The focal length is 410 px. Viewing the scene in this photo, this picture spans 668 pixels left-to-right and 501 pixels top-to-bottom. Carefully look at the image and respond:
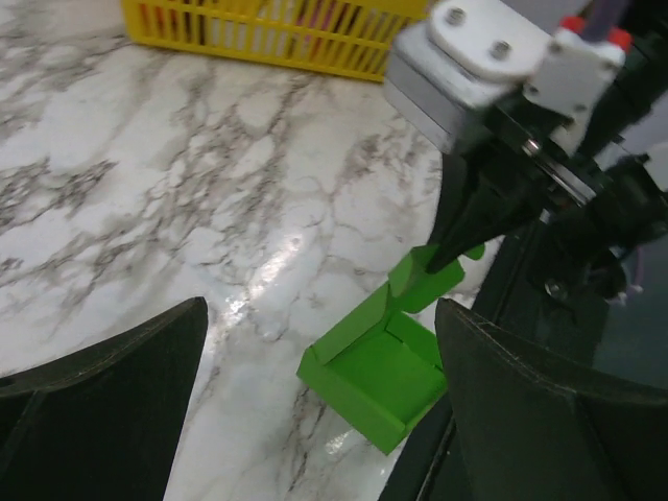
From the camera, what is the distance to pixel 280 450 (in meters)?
0.33

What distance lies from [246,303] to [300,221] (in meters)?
0.11

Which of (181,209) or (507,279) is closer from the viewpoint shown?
(181,209)

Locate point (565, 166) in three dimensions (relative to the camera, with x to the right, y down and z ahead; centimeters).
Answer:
(9.3, -3.6, 16.4)

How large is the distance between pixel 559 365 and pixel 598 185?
0.370 feet

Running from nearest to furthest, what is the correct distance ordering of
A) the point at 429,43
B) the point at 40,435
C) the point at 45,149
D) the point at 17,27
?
the point at 40,435 < the point at 429,43 < the point at 45,149 < the point at 17,27

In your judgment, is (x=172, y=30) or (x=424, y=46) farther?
(x=172, y=30)

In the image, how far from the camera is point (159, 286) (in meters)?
0.35

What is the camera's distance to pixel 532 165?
0.17 meters

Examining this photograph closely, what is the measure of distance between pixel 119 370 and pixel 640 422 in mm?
93

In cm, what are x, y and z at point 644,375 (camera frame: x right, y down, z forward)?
(37.1, 14.4, 48.7)

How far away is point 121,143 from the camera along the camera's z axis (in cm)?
40.3

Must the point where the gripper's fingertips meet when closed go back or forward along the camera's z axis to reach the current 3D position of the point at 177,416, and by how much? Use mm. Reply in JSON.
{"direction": "back", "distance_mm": 28}

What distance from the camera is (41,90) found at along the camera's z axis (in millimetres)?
401

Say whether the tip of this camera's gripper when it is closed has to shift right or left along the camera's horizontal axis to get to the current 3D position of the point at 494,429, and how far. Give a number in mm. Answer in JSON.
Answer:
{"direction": "right", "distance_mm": 42}

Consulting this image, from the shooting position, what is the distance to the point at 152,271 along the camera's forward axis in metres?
0.36

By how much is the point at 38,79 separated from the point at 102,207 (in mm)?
162

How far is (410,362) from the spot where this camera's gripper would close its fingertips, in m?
0.22

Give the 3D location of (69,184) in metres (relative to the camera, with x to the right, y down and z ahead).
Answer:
(-0.243, -0.065, 0.368)

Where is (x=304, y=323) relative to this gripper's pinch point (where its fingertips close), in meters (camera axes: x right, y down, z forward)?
(-0.024, 0.044, 0.233)

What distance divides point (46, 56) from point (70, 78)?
3.5cm

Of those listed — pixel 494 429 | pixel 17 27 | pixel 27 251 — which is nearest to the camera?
pixel 494 429

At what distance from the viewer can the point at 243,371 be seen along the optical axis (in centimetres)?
34.6

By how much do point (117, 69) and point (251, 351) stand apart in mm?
341

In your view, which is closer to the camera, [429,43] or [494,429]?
[494,429]

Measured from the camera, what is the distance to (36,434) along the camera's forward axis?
65 mm

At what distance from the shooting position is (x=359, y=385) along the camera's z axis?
0.29 metres
